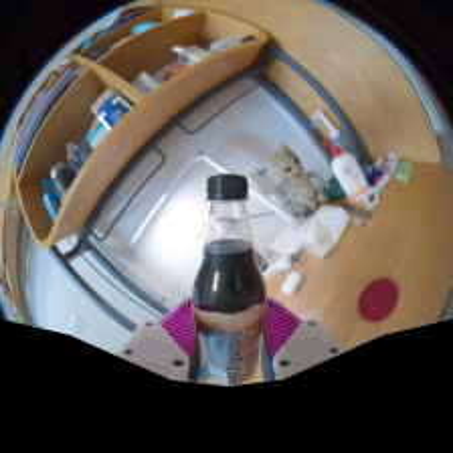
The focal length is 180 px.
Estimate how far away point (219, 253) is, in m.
0.10
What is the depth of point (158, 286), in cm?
57.6
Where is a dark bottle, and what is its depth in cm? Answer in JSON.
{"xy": [229, 296], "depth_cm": 9.4}
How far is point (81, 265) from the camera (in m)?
0.49
